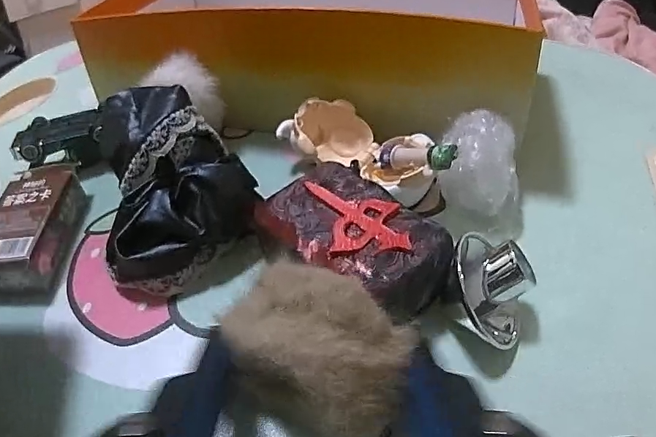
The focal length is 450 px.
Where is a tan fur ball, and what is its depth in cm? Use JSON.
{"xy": [321, 353], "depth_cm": 9.7}
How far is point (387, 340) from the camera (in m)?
0.101
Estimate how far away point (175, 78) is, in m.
0.186
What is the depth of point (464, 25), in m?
0.144
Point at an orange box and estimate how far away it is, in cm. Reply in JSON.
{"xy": [423, 40], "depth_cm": 15.3}
